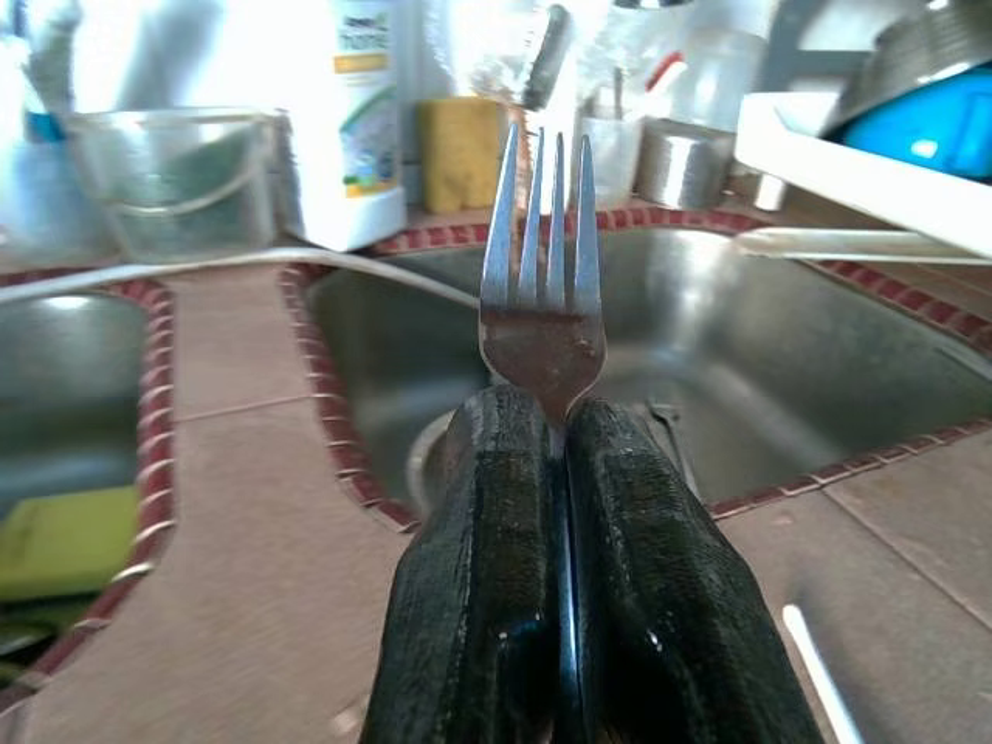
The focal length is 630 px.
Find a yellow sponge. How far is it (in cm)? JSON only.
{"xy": [459, 127], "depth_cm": 51.0}
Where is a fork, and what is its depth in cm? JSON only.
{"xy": [543, 340], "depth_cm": 11.8}
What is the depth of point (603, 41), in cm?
43.5
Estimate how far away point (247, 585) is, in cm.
21.0
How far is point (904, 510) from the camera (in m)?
0.251
